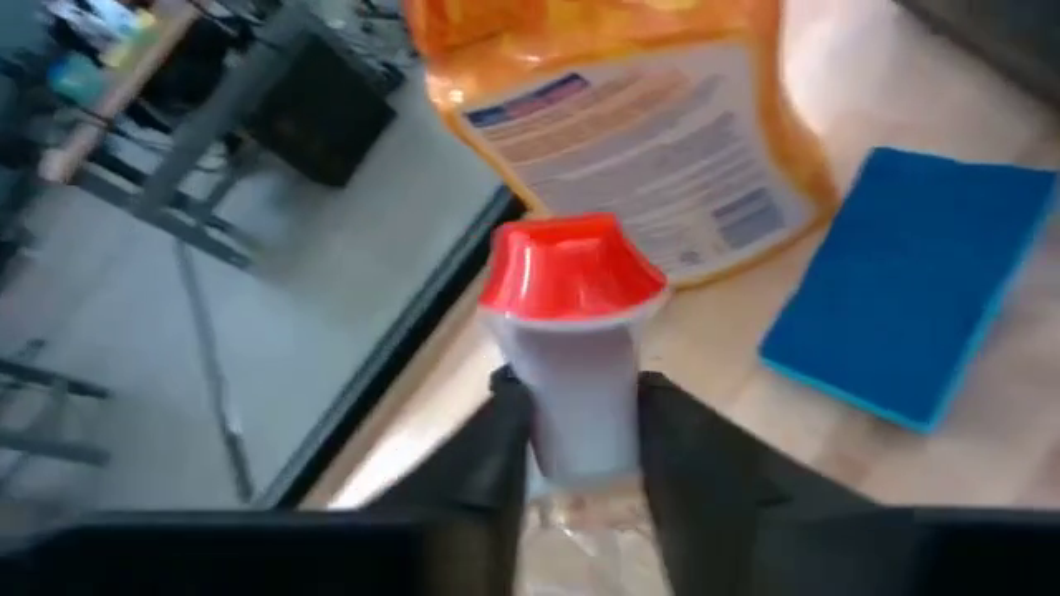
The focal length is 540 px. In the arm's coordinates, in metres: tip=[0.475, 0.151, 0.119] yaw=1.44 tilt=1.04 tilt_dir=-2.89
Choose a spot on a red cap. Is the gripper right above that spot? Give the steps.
Red cap: pixel (573, 272)
Going straight down, the gripper lands at: (584, 396)
Gap right in the picture ≈ 0.013 m, after correcting for the viewing angle (in raw pixels, the point is left of the landing spot)
Gap up in the picture ≈ 0.010 m
Picture right, in the arm's axes = (cos(yaw), sin(yaw)) = (cos(1.44), sin(1.44)) = (0.130, 0.991)
Picture up, in the arm's axes = (-sin(yaw), cos(yaw)) = (-0.991, 0.130)
Move = gap right · picture right + gap up · picture up = 0.013 · (0.130, 0.991) + 0.010 · (-0.991, 0.130) = (-0.008, 0.014) m
Goal = tip + move = (0.475, 0.151) + (-0.008, 0.014) = (0.467, 0.165) m
Distance to move = √((-0.008)² + 0.014²) = 0.016 m
Lined up (within 0.02 m)? 0.016 < 0.02, so yes
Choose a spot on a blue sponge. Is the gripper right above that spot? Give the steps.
Blue sponge: pixel (920, 307)
Going straight down, the gripper lands at: (584, 396)
Gap right in the picture ≈ 0.076 m
Gap up in the picture ≈ 0.059 m
Picture right, in the arm's axes = (cos(yaw), sin(yaw)) = (cos(1.44), sin(1.44)) = (0.130, 0.991)
Picture up, in the arm's axes = (-sin(yaw), cos(yaw)) = (-0.991, 0.130)
Move = gap right · picture right + gap up · picture up = 0.076 · (0.130, 0.991) + 0.059 · (-0.991, 0.130) = (-0.049, 0.083) m
Goal = tip + move = (0.475, 0.151) + (-0.049, 0.083) = (0.426, 0.234) m
Distance to move = √((-0.049)² + 0.083²) = 0.096 m
Lined up (within 0.02 m)? 0.096 ≥ 0.02, so no
